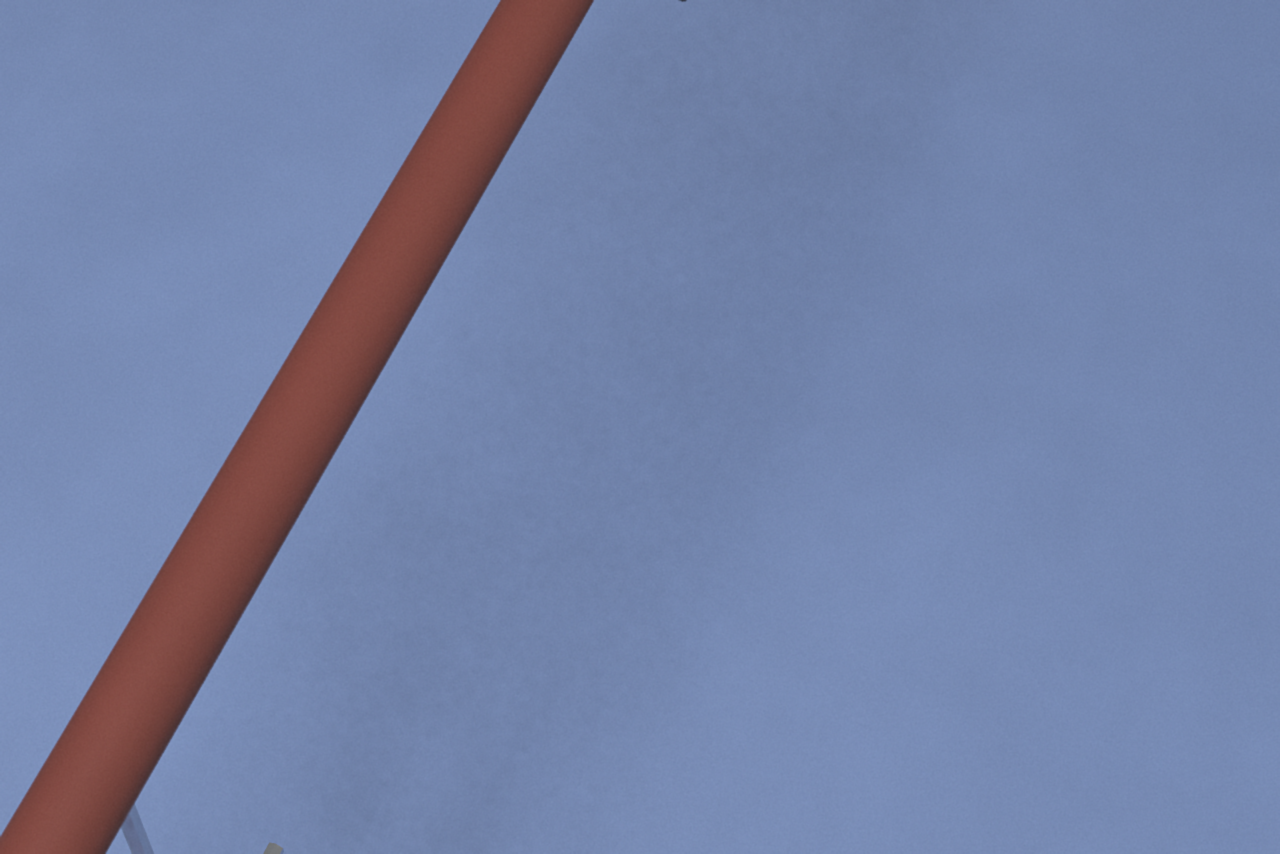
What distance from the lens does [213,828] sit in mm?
496

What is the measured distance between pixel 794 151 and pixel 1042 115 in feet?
0.22

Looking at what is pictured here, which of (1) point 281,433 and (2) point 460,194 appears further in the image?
(2) point 460,194

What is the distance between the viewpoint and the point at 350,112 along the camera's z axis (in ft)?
1.94

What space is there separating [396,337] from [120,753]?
0.256 ft

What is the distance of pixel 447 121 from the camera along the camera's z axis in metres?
0.36

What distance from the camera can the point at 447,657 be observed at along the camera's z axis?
1.691 feet

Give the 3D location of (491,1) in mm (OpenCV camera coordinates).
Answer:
(-40, -116, 609)

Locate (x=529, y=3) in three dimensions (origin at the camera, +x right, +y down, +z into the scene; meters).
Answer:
(-0.018, -0.070, 0.372)

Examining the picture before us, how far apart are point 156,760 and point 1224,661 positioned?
0.28 meters

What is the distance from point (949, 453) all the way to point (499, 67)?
0.691ft

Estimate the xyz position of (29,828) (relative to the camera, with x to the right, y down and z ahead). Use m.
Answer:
(-0.083, 0.054, 0.304)

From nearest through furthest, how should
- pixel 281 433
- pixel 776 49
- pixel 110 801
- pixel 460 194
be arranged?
pixel 110 801
pixel 281 433
pixel 460 194
pixel 776 49

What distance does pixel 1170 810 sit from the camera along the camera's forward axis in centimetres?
49.7

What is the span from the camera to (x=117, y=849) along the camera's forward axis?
494 mm

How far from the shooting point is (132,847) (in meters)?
0.34

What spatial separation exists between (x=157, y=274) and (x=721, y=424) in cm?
14.8

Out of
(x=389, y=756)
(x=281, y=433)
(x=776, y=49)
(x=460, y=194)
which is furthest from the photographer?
(x=776, y=49)

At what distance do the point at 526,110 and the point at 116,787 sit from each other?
0.13m

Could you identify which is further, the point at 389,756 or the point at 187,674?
the point at 389,756

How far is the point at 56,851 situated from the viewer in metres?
0.30

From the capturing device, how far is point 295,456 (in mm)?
332
